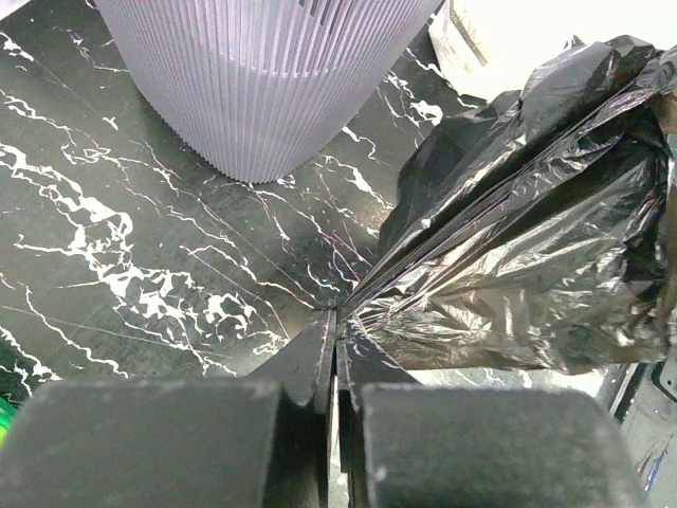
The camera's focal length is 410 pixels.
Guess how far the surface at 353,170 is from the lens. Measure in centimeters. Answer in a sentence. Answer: From the viewpoint of this photo, the surface at 353,170 is 44cm away.
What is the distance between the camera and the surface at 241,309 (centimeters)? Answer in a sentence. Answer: The camera sees the surface at 241,309 at a depth of 38cm.
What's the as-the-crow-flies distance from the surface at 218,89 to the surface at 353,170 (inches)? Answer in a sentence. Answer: Measured point to point, the surface at 218,89 and the surface at 353,170 are 8in apart.
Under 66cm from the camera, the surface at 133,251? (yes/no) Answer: yes
